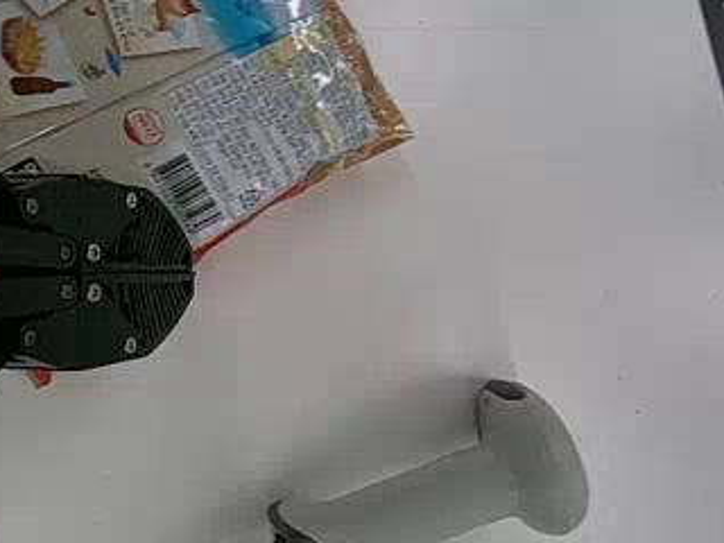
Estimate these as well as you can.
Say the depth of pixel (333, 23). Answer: From the viewpoint of this photo, pixel (333, 23) is 23.1cm away.
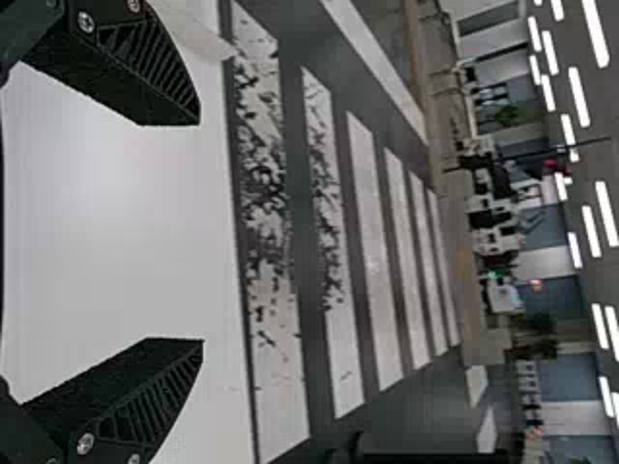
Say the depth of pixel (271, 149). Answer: From the viewpoint of this photo, pixel (271, 149) is 230.7cm away.
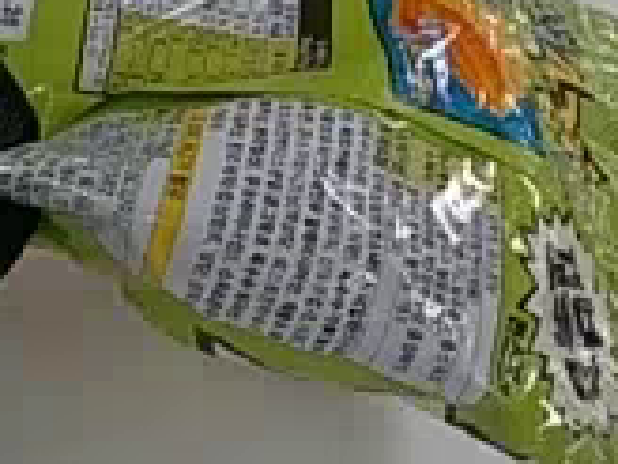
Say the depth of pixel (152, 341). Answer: From the viewpoint of this photo, pixel (152, 341) is 25.7cm away.
